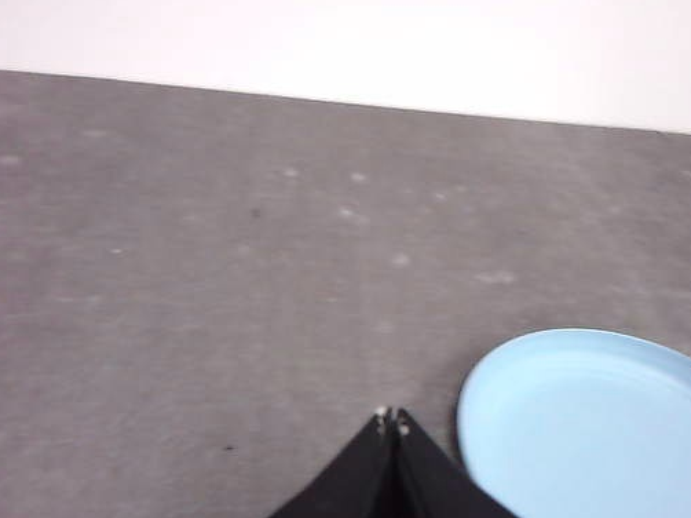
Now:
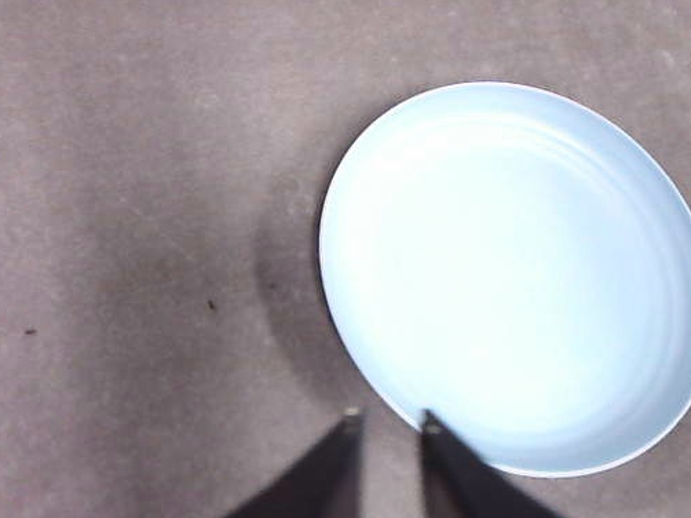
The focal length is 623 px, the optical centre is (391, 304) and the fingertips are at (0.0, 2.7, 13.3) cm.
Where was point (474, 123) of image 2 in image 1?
[587, 359]
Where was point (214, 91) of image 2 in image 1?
[389, 324]
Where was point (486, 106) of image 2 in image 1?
[597, 349]
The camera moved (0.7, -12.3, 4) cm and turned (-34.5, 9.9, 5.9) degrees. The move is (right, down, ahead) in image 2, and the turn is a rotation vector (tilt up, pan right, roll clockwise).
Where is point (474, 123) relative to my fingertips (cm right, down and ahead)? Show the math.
Same point in image 1: (587, 359)
Lens distortion: small
With the camera's turn undone = (587, 359) rotated by (34.5, -9.9, -5.9) degrees = (475, -60)
Parallax in y = -60 − 123 = -183 px
Pixels from centre = -60 − 304 = -364 px
Depth = (focal length × move down − pixels from centre × move ahead) / parallax = (623 × (-12.3) − (-364) × 4) / (-183) = (-7662.9 − (-1456)) / (-183) = -6206.9 / (-183) = 33.9 cm
Right of the camera = (x − centre x) × depth / focal length = (474 − 391) × 33.9 / 623 = 4.5 cm
Down from the camera = (y − centre y) × depth / focal length = (123 − 304) × 33.9 / 623 = -9.8 cm
Offset = (right, down, depth) − fingertips = (4.5, -9.8, 33.9) − (0.0, 2.7, 13.3) = (4.5, -12.5, 20.6) cm
Between the fingers? no
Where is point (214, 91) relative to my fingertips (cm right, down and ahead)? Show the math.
Same point in image 1: (389, 324)
Lens distortion: small
With the camera's turn undone = (389, 324) rotated by (34.5, -9.9, -5.9) degrees = (246, -93)
Parallax in y = -93 − 91 = -184 px
Pixels from centre = -93 − 304 = -397 px
Depth = (focal length × move down − pixels from centre × move ahead) / parallax = (623 × (-12.3) − (-397) × 4) / (-184) = (-7662.9 − (-1588)) / (-184) = -6074.9 / (-184) = 33.0 cm
Right of the camera = (x − centre x) × depth / focal length = (214 − 391) × 33.0 / 623 = -9.4 cm
Down from the camera = (y − centre y) × depth / focal length = (91 − 304) × 33.0 / 623 = -11.3 cm
Offset = (right, down, depth) − fingertips = (-9.4, -11.3, 33.0) − (0.0, 2.7, 13.3) = (-9.4, -14.0, 19.7) cm
Between the fingers? no
